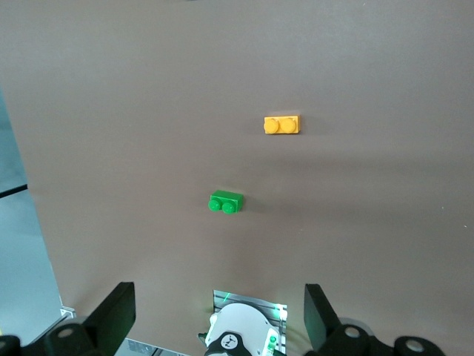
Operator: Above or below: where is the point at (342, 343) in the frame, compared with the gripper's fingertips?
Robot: below
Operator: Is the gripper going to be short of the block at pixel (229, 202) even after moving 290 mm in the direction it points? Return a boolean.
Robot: true
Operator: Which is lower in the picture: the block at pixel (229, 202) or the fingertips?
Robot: the fingertips
